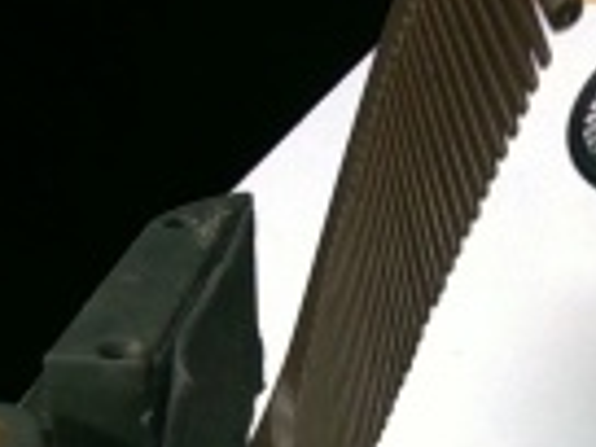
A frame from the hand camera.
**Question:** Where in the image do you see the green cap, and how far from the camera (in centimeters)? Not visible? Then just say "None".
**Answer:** None

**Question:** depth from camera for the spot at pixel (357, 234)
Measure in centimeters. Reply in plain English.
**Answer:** 13.0 cm.

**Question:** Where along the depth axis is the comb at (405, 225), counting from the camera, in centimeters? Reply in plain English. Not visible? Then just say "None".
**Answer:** It's 11.7 cm away.

